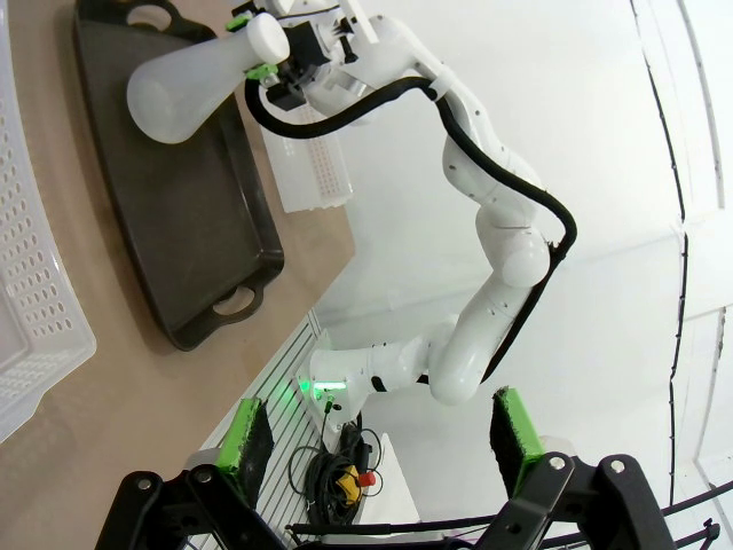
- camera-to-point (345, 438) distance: 4 feet.
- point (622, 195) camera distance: 5 feet.
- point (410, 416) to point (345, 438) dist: 3 feet.
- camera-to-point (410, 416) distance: 7 feet.
